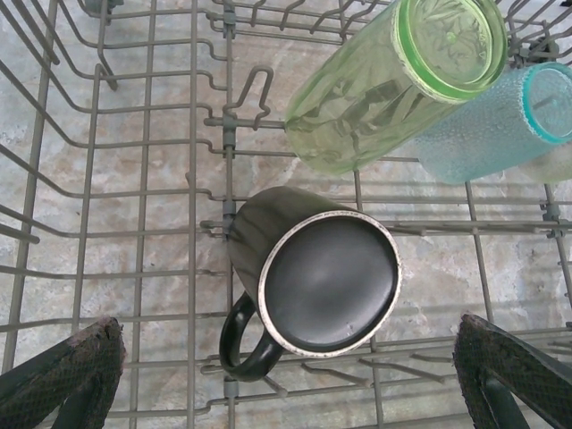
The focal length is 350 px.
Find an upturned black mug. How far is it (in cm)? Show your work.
Pixel: (313, 277)
Edges: (307, 356), (317, 195)
Size in the image = sqrt((317 - 307)^2 + (356 - 195)^2) = 161 px
Actual size ≈ 8.6 cm
Distance = focal length * actual size / size in the image = 350 * 8.6 / 161 = 18.7 cm
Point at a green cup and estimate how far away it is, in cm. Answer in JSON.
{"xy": [384, 89], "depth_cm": 17.9}
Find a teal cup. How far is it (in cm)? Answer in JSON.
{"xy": [500, 125], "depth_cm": 23.3}
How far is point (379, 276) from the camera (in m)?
0.186
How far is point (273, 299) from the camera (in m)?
0.172
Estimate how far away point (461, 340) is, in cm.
9.3
